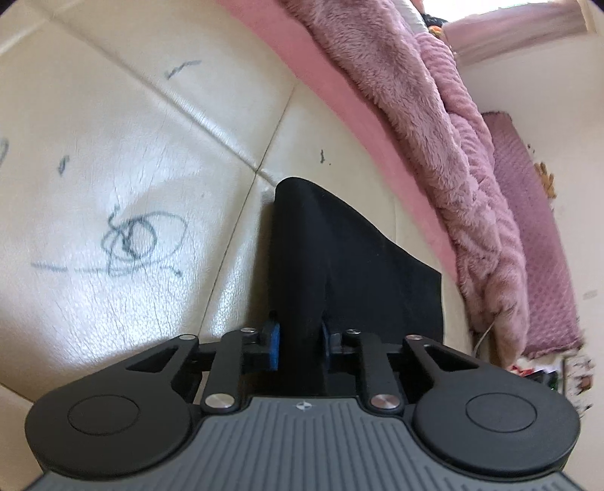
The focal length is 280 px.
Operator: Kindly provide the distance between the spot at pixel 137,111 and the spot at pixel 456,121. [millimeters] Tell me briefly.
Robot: distance from the spot at pixel 137,111 to the spot at pixel 456,121 is roughly 1343mm
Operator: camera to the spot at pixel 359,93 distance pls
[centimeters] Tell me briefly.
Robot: From the viewpoint of this photo, the spot at pixel 359,93 is 33.2cm away.
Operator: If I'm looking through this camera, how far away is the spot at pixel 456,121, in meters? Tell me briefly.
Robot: The camera is separated from the spot at pixel 456,121 by 1.063m.
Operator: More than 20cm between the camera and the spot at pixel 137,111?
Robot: nope
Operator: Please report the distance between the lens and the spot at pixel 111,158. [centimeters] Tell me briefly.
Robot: The spot at pixel 111,158 appears at a camera distance of 11.1cm.
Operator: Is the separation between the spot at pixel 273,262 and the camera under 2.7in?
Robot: nope
